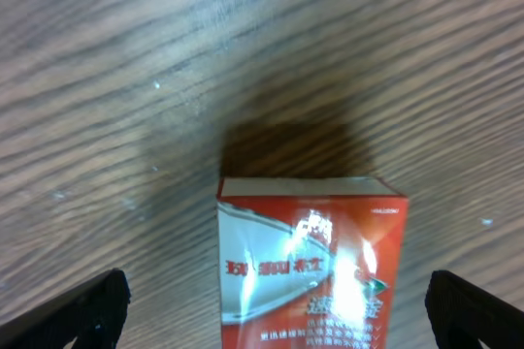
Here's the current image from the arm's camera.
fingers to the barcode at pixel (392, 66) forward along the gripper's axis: not in this picture
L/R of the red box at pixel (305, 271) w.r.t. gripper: right
